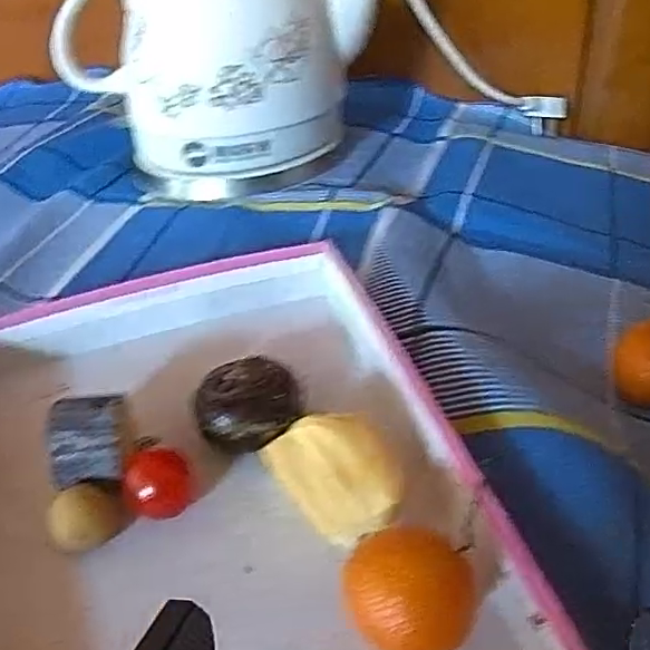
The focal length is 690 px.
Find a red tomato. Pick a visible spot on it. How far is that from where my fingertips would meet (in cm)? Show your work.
Where the fingertips would meet: at (418, 604), depth ~ 13.1 cm
Red tomato: at (157, 483), depth ~ 22.3 cm
Forward = object depth - fingertip depth = 22.3 - 13.1 = 9.2 cm
Right of the fingertips ~ -9.0 cm
Down from the fingertips ~ -1.5 cm
Straight-line distance = sqrt(forward**2 + right**2 + down**2) = sqrt(9.2**2 + (-9.0)**2 + (-1.5)**2) = 13.0 cm
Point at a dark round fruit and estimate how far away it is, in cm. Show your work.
Pixel: (249, 405)
Edge pixels: (197, 424), (299, 384)
Span in the image = sqrt((299 - 197)**2 + (424 - 384)**2) = 110 px
Real span ~ 4.1 cm
Depth = focal length * real span / span in the image = 690 * 4.1 / 110 = 25.7 cm
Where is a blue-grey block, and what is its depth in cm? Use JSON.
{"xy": [85, 437], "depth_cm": 22.0}
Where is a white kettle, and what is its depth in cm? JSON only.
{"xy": [231, 76], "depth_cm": 35.8}
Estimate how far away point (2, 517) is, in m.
0.23
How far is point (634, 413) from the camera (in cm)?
29.8
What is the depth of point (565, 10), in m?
0.47
